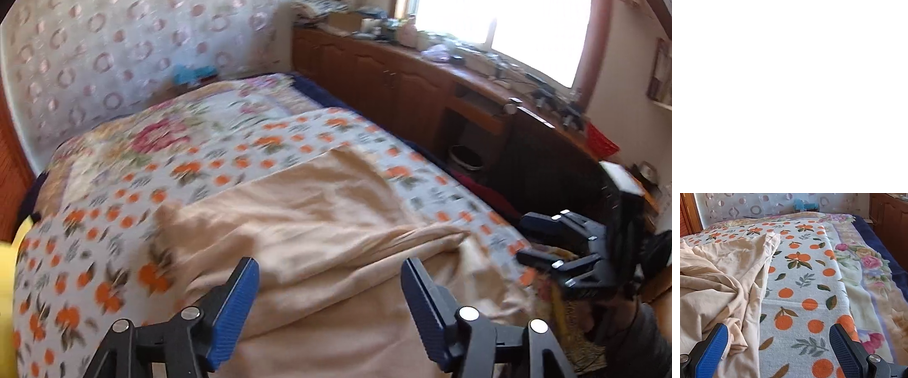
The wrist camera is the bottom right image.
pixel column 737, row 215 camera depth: 2093 millimetres
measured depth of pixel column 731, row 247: 362 millimetres
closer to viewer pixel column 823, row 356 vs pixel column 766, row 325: Pixel column 823, row 356
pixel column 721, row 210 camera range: 2038 millimetres
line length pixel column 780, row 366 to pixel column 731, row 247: 301 millimetres
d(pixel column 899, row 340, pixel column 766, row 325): 537 millimetres
